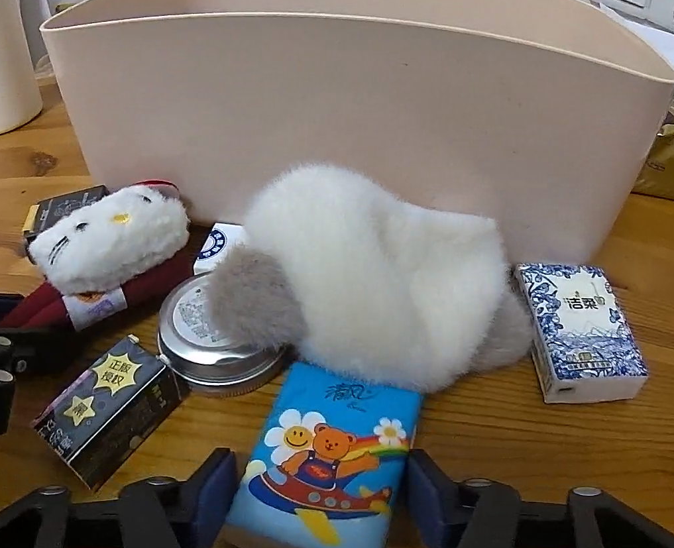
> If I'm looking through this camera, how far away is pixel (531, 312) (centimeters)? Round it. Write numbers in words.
twenty centimetres
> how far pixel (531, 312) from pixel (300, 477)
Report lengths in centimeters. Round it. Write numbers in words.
thirteen centimetres
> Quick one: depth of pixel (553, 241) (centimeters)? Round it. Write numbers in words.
twenty-one centimetres
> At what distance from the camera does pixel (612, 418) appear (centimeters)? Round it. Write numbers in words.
eighteen centimetres
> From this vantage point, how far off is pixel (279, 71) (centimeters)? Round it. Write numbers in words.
seventeen centimetres
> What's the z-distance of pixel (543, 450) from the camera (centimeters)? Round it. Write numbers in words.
seventeen centimetres
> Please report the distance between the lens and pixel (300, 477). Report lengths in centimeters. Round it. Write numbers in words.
twelve centimetres
